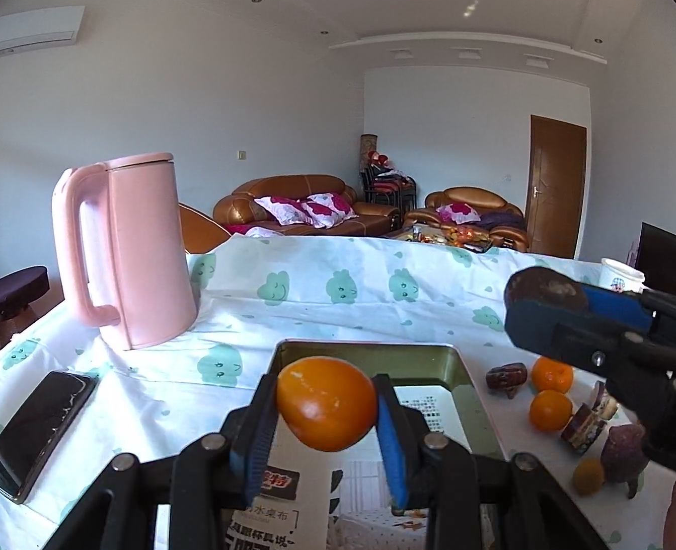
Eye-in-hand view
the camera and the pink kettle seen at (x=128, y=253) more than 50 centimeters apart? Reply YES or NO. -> NO.
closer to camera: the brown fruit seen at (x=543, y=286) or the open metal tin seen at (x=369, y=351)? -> The brown fruit is closest.
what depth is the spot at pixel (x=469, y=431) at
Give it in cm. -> The spot at pixel (x=469, y=431) sits about 18.8 centimeters away.
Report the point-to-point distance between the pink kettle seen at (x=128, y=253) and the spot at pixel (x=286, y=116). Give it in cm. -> About 343.8 centimeters, straight-line.
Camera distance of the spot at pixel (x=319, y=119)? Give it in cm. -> Depth: 366.1 centimeters.
